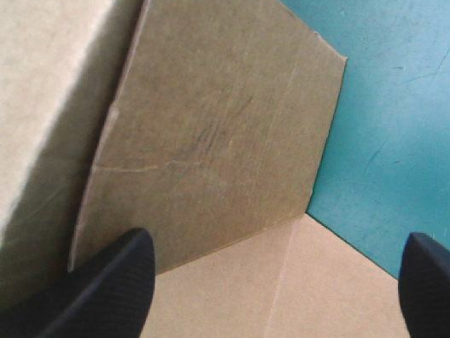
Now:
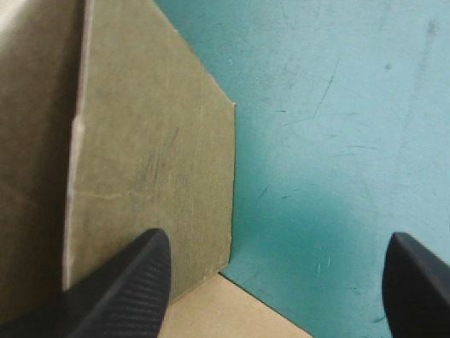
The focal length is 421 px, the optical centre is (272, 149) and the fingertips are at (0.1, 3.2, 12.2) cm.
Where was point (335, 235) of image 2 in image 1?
out of view
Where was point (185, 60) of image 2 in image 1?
[279, 25]
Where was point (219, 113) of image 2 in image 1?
[320, 72]
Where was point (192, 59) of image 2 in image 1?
[291, 22]
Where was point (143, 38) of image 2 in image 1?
[219, 16]
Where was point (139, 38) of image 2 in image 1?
[213, 17]
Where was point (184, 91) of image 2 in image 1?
[269, 59]
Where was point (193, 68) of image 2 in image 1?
[289, 32]
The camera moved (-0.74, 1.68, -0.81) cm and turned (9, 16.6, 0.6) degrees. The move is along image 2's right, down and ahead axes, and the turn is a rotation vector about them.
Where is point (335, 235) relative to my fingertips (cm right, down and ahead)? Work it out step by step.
Same point in image 1: out of view, so can't triangulate
Depth ~ 26.1 cm
Right of the camera = (x - centre x) * depth / focal length = (335 - 272) * 26.1 / 421 = 3.9 cm
Down from the camera = (y - centre y) * depth / focal length = (235 - 149) * 26.1 / 421 = 5.3 cm
From the fingertips = (right, down, depth) - fingertips = (3.9, 5.3, 26.1) - (0.1, 3.2, 12.2) = (3.8, 2.1, 13.9) cm
Would closing now pinch that exact spot? no
